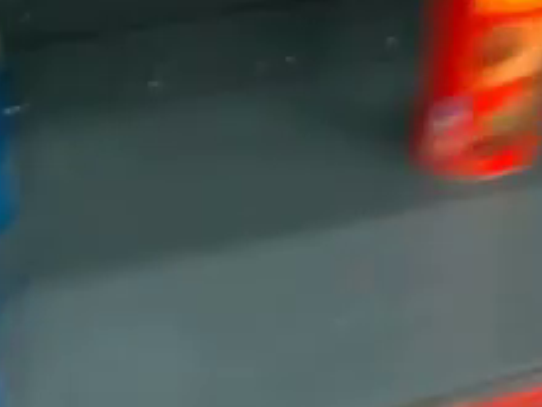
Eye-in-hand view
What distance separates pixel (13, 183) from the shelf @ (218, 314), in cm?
14.9 centimeters.
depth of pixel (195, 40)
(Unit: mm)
543 millimeters.
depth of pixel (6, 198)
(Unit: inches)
16.5 inches.
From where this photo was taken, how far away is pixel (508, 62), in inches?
16.7 inches.
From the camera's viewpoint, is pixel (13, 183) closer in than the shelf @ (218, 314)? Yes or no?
No.
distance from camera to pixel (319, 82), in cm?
53.8 centimeters.
